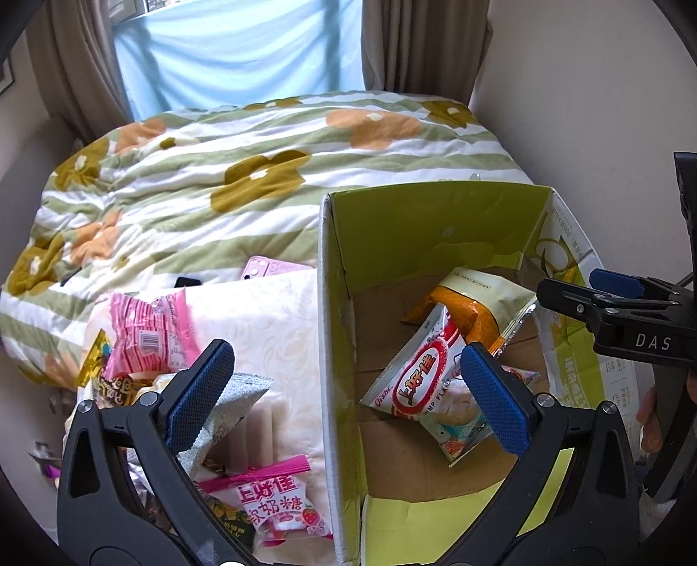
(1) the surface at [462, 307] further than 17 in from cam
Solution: No.
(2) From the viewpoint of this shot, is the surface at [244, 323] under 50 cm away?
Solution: Yes.
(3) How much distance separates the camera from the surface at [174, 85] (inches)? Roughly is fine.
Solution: Approx. 35 in.
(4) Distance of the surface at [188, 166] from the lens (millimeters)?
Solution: Approx. 735 mm.
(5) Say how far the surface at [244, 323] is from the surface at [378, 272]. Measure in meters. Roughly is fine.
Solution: Approx. 0.17 m.
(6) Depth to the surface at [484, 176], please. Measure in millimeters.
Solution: Approx. 722 mm.
